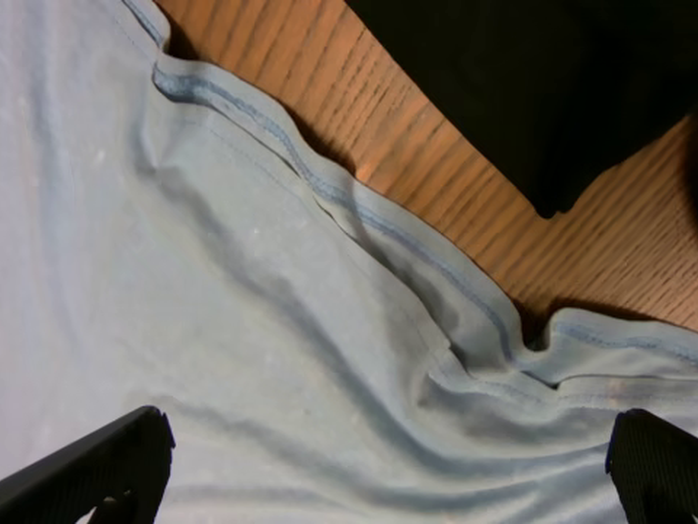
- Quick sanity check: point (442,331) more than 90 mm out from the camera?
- yes
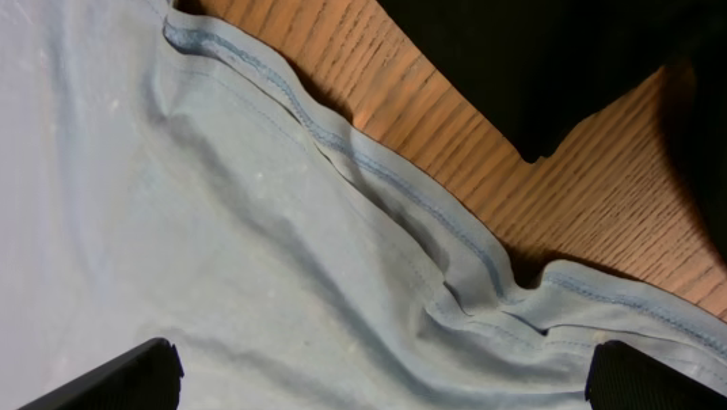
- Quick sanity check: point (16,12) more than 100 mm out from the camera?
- yes
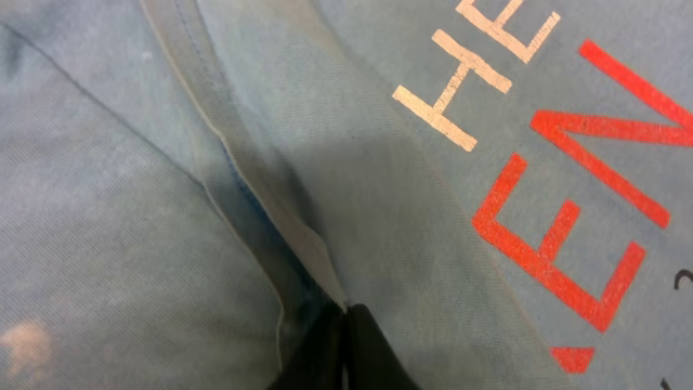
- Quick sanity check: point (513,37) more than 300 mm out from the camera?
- no
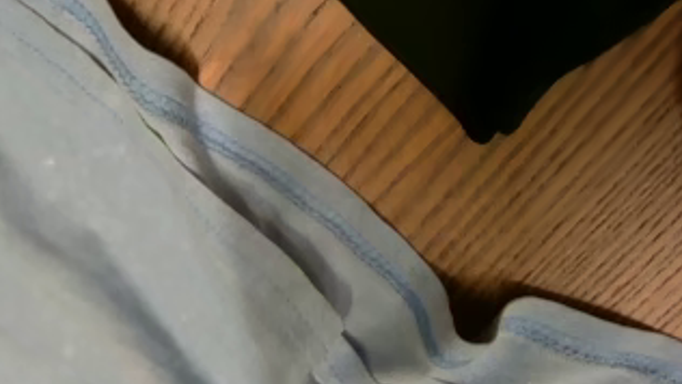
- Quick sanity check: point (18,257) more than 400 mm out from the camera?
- no
